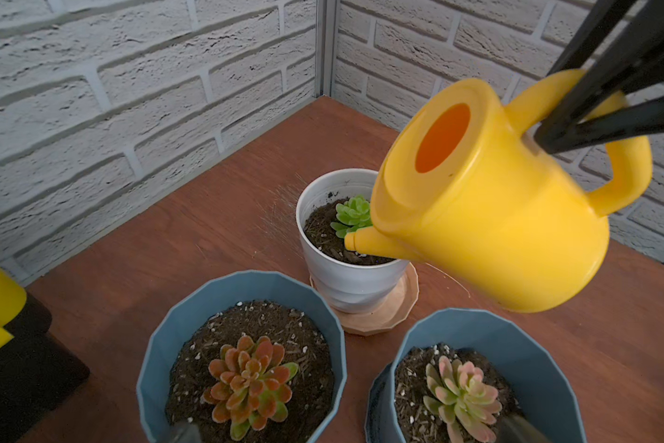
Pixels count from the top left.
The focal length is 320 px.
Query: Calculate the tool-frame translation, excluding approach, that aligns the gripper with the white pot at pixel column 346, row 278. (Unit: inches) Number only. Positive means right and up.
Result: [-0.2, -2.8]
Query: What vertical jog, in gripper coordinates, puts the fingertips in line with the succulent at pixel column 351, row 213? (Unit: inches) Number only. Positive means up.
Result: -1.2
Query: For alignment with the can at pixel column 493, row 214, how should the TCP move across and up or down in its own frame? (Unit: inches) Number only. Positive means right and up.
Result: [2.6, 1.4]
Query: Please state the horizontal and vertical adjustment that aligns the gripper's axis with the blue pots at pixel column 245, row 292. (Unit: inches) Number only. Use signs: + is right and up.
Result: [-3.8, -2.9]
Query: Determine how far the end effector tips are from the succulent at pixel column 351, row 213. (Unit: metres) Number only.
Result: 0.262
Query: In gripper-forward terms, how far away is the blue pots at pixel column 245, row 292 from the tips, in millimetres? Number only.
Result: 178
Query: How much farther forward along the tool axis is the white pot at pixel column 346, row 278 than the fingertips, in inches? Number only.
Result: 7.9
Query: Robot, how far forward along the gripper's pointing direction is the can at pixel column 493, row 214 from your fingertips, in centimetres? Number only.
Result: 7.8
